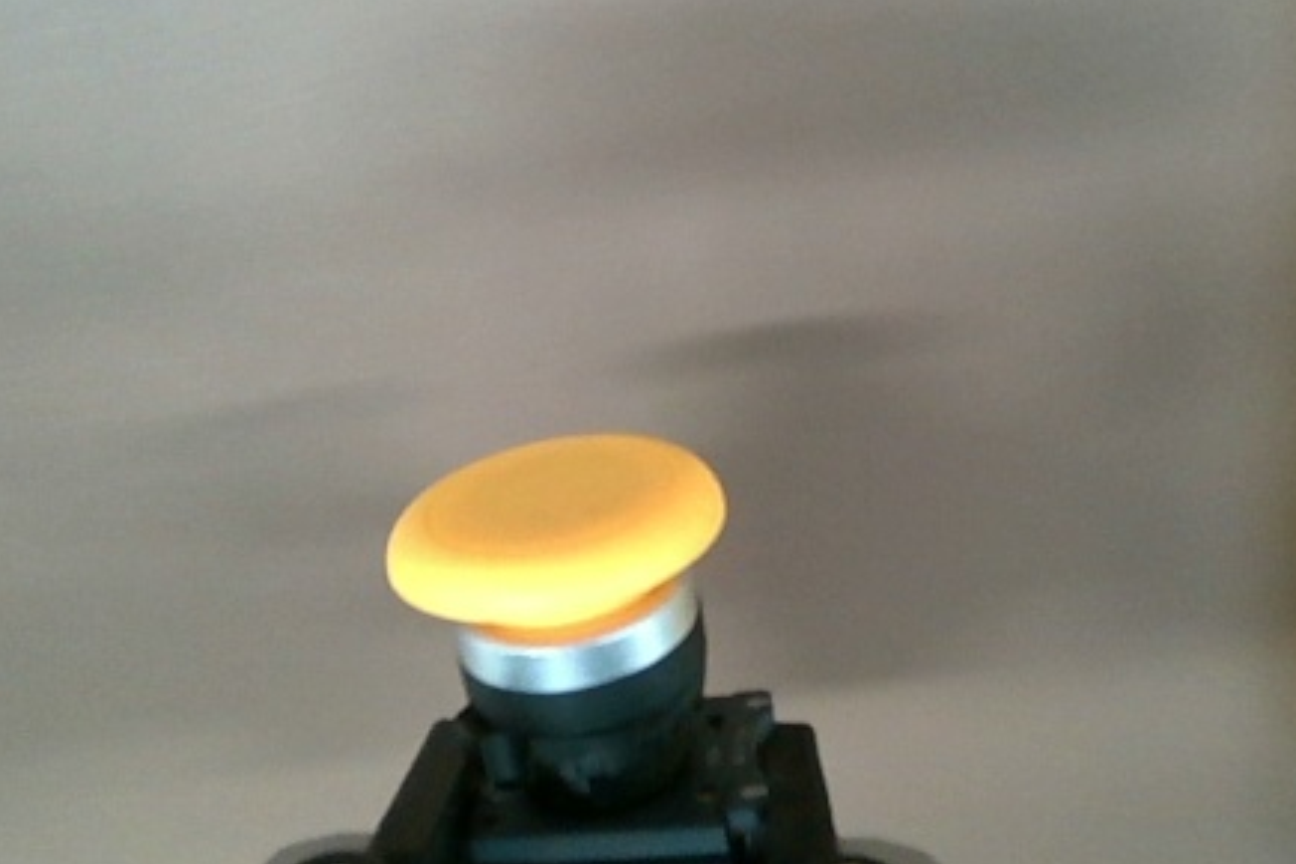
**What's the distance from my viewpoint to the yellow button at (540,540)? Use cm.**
12.4 cm

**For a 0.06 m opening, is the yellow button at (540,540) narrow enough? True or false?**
true

